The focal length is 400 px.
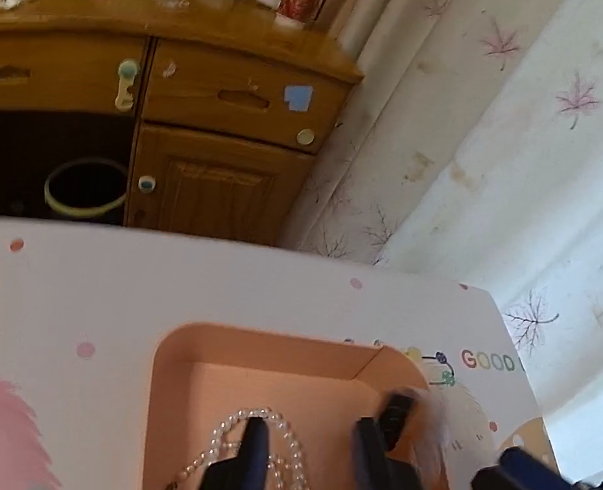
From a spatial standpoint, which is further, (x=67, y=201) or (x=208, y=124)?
(x=67, y=201)

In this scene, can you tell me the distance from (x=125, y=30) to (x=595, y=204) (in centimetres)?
65.3

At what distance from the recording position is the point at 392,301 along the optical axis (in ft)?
1.196

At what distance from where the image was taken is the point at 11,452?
0.159 metres

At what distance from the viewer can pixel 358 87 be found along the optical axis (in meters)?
0.686

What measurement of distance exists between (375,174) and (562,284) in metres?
0.329

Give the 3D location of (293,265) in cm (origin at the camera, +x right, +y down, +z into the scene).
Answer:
(-0.7, 1.8, 34.7)

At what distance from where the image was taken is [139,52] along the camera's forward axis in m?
0.540

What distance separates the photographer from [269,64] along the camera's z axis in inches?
23.69

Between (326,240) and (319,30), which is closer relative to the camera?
(326,240)

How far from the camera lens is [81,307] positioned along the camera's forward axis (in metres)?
0.243

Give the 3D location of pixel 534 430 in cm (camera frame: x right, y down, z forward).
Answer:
(23.7, 17.4, 31.9)

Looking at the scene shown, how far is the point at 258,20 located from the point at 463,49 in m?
0.428

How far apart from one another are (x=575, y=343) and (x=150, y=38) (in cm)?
68.1

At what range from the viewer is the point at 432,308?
1.251ft

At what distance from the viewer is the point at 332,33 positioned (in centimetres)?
80.9

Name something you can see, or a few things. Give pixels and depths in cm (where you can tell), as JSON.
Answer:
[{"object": "blurred grey-banded watch", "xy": [399, 409], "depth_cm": 21.3}, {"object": "pearl necklace", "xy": [287, 474]}, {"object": "pink tray", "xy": [177, 345], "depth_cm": 21.8}, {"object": "wooden desk", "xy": [112, 66], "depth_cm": 54.3}, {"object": "curtain", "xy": [600, 150], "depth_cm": 33.7}, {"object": "bin", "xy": [83, 192], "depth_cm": 95.0}]
